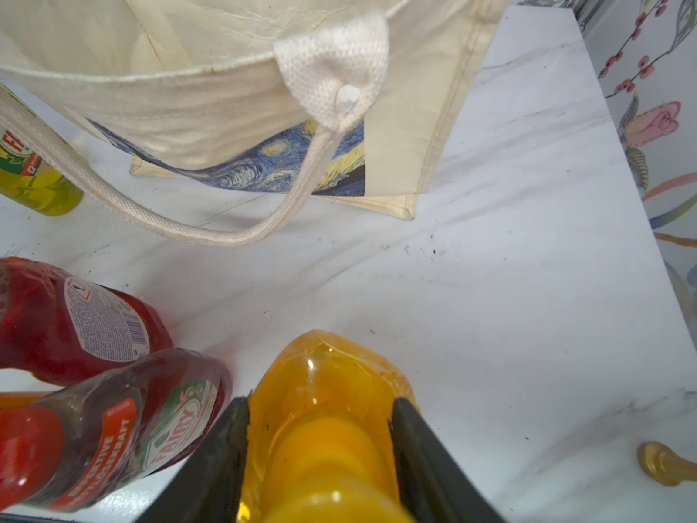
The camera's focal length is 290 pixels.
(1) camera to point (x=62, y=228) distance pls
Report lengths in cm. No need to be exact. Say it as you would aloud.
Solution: thirty-one centimetres
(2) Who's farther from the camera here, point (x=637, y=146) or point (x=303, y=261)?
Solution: point (x=637, y=146)
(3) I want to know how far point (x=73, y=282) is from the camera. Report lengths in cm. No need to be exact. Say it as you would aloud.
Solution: nineteen centimetres
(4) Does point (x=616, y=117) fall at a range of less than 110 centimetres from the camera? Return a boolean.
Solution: true
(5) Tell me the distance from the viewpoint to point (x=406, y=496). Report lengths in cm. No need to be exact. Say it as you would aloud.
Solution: eight centimetres
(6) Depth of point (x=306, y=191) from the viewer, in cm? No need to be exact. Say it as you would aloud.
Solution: seventeen centimetres
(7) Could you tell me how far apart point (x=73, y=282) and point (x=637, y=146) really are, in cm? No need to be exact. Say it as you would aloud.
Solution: seventy-one centimetres
